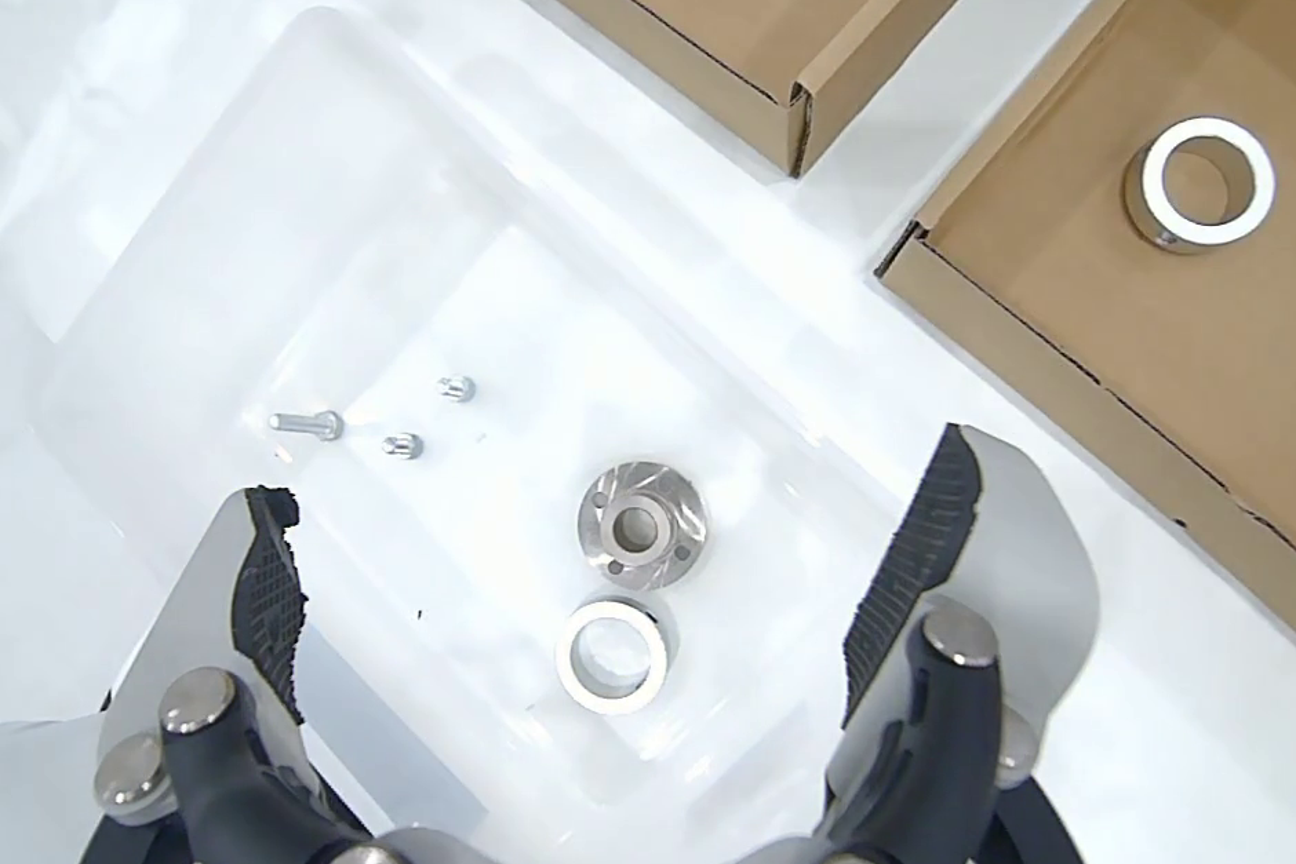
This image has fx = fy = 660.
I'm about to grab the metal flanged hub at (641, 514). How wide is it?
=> It measures about 57 mm.
